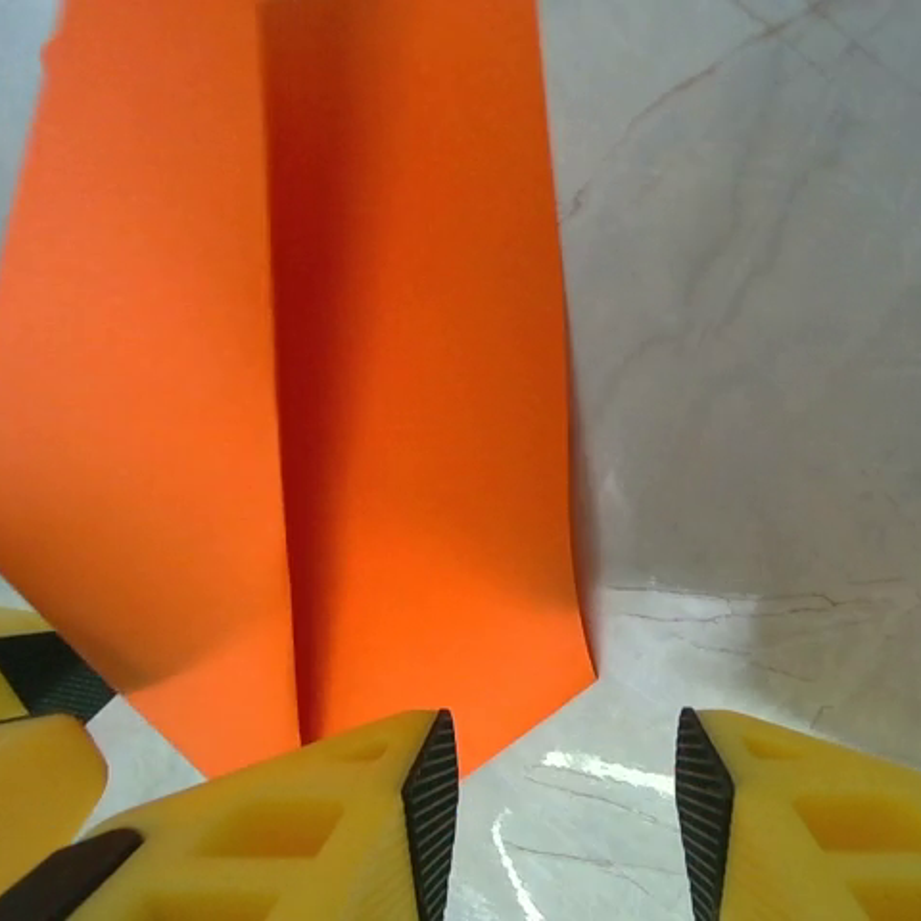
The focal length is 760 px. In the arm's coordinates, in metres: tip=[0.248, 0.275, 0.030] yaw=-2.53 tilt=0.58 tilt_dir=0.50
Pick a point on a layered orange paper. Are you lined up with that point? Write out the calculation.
Layered orange paper: pixel (261, 461)
Spot straight below the gripper: (641, 660)
Offset right in the image ≈ -0.073 m
Offset up in the image ≈ 0.017 m
Image right, in the arm's axes = (cos(yaw), sin(yaw)) = (cos(-2.53), sin(-2.53)) = (-0.819, -0.574)
Image up, in the arm's axes = (-sin(yaw), cos(yaw)) = (0.574, -0.819)
Move = offset right × image right + offset up × image up = -0.073 × (-0.819, -0.574) + 0.017 × (0.574, -0.819) = (0.070, 0.028) m
Goal = tip + move = (0.248, 0.275) + (0.070, 0.028) = (0.318, 0.303) m
Length of the move = √(0.070² + 0.028²) = 0.075 m
Lined up (within 0.02 m)? 0.075 ≥ 0.02, so no
